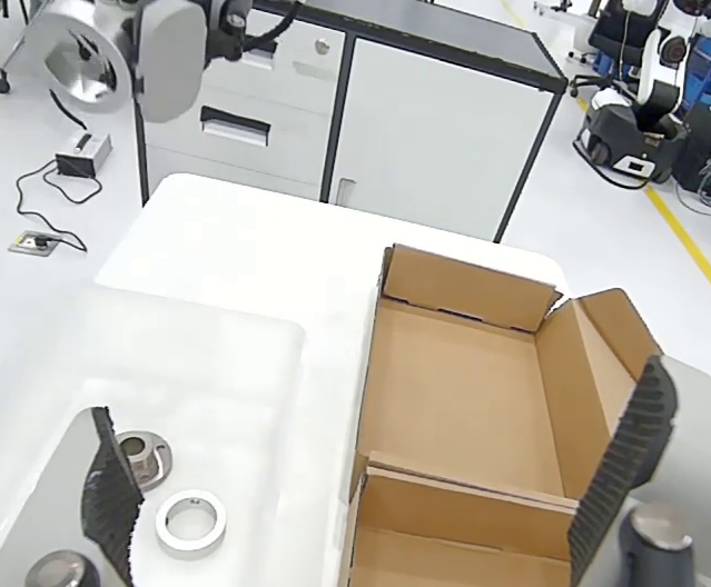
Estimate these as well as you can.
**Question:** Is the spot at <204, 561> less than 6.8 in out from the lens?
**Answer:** No.

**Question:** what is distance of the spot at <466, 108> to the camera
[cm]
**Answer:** 99.5 cm.

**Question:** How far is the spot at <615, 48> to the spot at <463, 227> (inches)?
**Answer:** 151.2 in.

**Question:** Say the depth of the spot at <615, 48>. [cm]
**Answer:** 410.8 cm.

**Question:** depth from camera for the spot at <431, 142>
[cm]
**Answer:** 103.7 cm.

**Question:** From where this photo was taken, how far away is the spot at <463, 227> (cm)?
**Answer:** 111.5 cm.

